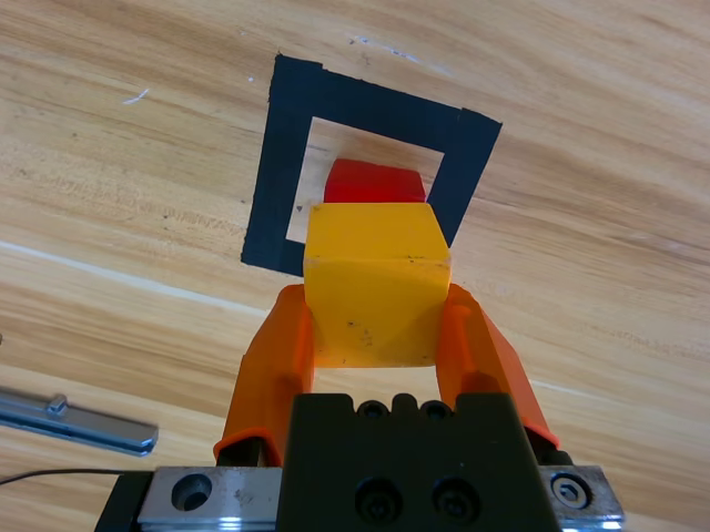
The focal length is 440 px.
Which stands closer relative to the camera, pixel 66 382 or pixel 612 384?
pixel 612 384

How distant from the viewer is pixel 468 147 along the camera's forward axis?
19.7cm

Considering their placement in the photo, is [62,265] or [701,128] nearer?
[701,128]

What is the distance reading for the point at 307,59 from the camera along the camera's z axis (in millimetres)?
184

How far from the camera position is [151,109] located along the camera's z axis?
0.646 feet

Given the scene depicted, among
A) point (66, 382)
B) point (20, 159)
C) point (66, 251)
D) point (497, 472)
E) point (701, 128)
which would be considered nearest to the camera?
point (497, 472)

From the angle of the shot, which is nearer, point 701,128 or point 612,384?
point 701,128

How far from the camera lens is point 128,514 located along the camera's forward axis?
0.242ft

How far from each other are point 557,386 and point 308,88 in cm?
21.7

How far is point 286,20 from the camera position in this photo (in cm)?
17.7

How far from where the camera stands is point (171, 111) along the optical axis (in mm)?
197

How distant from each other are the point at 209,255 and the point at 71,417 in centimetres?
15.8

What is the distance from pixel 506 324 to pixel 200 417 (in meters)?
0.204

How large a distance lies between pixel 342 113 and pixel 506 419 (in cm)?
15.5

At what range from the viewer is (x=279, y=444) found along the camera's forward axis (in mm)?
90

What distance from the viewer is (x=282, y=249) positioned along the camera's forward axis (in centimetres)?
22.7

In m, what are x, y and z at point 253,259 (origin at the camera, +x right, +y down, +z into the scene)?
(-0.054, -0.008, 0.231)

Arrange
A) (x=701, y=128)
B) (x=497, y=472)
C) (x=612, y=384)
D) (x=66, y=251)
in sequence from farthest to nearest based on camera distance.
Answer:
(x=612, y=384) > (x=66, y=251) > (x=701, y=128) > (x=497, y=472)

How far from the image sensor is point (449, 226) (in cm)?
21.6

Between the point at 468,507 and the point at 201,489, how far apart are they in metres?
0.048

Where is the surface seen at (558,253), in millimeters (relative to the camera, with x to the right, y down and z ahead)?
(103, -11, 219)

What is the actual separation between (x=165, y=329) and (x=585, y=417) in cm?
26.2

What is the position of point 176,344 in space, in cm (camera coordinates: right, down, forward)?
(-10.7, 4.1, 26.0)
